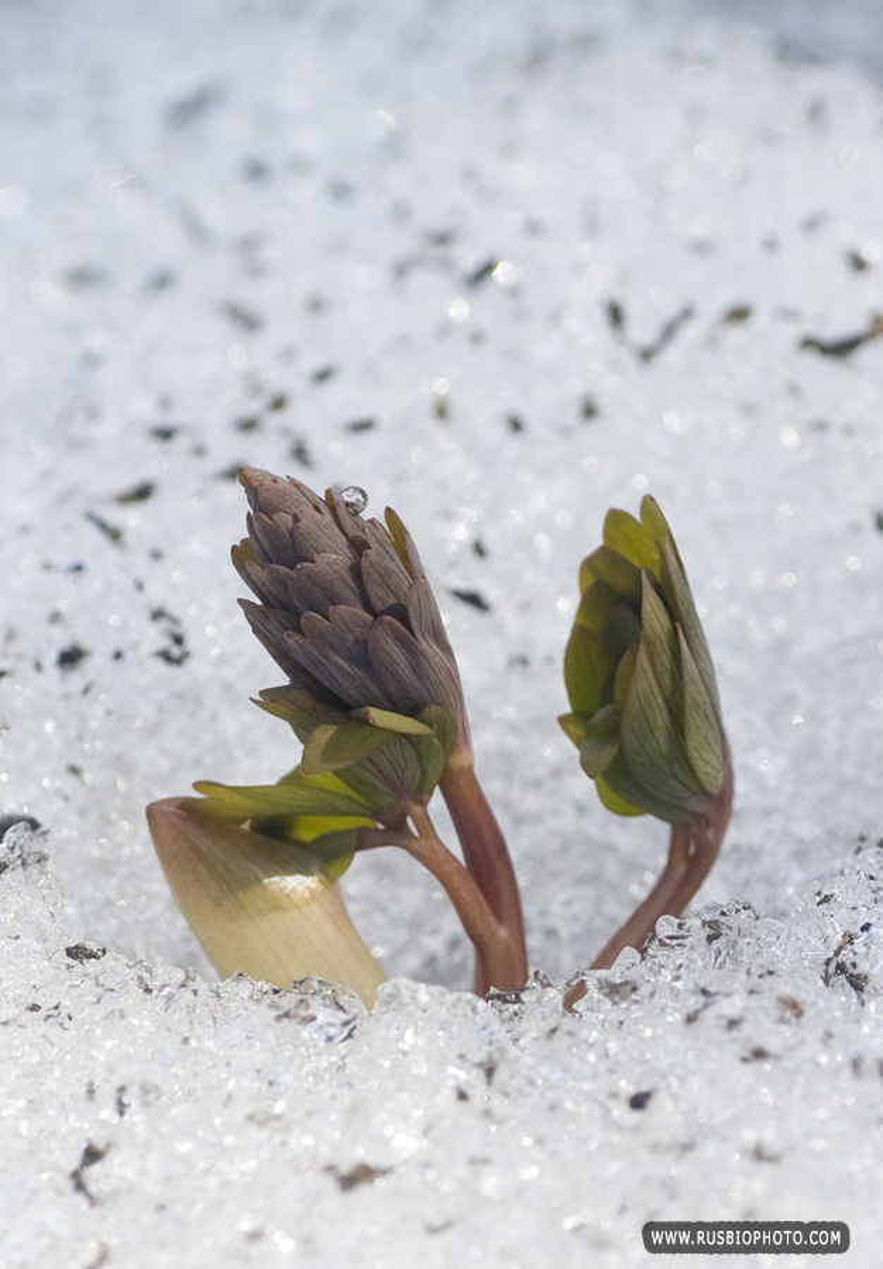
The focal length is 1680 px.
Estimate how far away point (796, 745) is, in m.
0.228
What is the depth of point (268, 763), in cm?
22.4
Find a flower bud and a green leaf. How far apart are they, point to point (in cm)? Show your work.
Flower bud: pixel (346, 602), depth ≈ 15.6 cm
Green leaf: pixel (274, 800), depth ≈ 16.6 cm
Offset across the image ≈ 2.1 cm
Depth offset = 16.6 - 15.6 = 1.0 cm
Distance = sqrt(offset across the image^2 + depth offset^2) = sqrt(2.1^2 + 1.0^2) = 2.3 cm
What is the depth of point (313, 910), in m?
0.173
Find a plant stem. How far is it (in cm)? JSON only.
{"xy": [672, 879], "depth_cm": 18.2}
